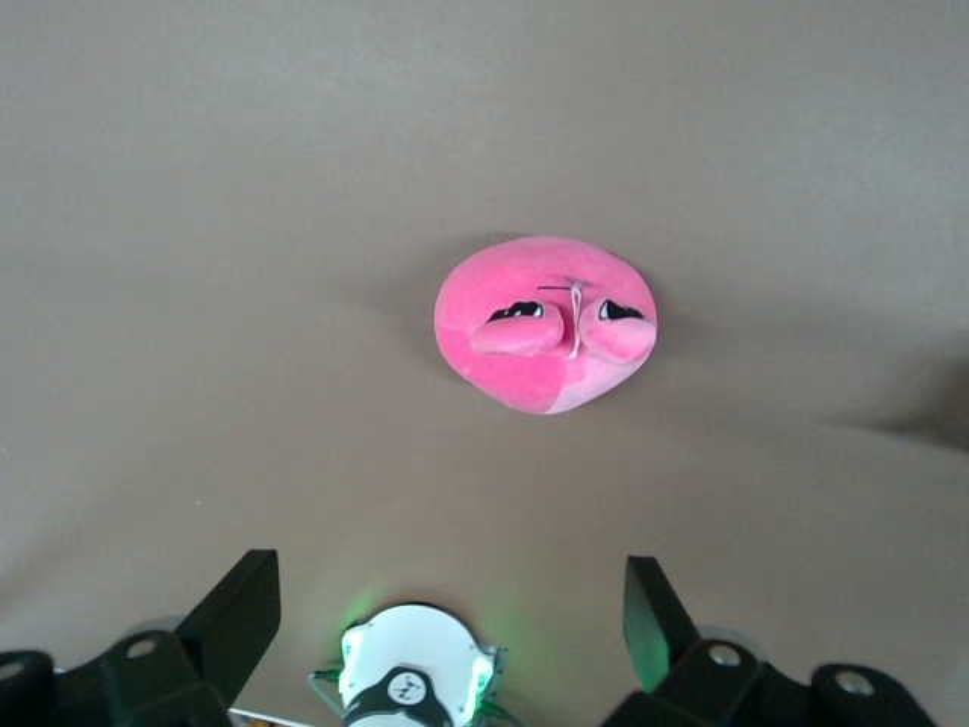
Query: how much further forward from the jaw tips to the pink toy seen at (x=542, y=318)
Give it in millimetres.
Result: 236 millimetres
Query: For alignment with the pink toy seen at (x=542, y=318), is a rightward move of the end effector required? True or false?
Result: true
